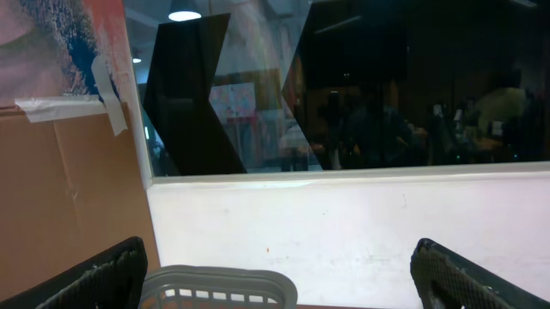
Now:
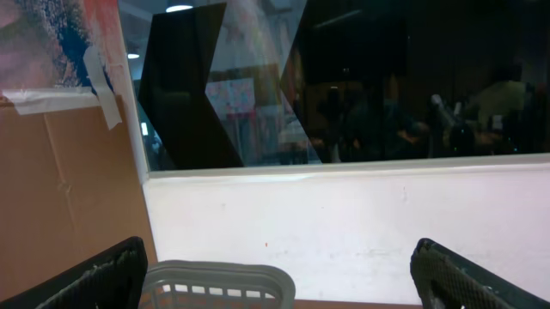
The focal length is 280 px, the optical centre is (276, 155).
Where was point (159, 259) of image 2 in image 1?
[162, 264]
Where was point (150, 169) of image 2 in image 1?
[154, 174]
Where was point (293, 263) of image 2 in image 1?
[294, 269]
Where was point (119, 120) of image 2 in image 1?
[125, 127]
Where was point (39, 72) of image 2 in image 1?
[49, 81]
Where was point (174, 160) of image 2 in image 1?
[177, 166]
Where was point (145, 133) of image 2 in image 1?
[147, 137]
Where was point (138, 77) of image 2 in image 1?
[143, 82]
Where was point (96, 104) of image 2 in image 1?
[103, 111]
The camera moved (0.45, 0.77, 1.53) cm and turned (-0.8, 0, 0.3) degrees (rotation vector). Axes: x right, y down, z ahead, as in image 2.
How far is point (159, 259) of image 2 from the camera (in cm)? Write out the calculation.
Match in image 1: (162, 264)
Lens distortion: small
Without the rotation = (162, 264) rotated by (0.8, 0, -0.3) degrees = (163, 260)
Shift in x = 163 − 159 = 4 px, too small to triangulate
Depth ≈ 84.4 cm
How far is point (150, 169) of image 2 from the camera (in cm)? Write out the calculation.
Match in image 1: (154, 174)
Lens distortion: small
Without the rotation = (154, 174) rotated by (0.8, 0, -0.3) degrees = (154, 171)
Shift in x = 154 − 150 = 4 px, too small to triangulate
Depth ≈ 82.1 cm
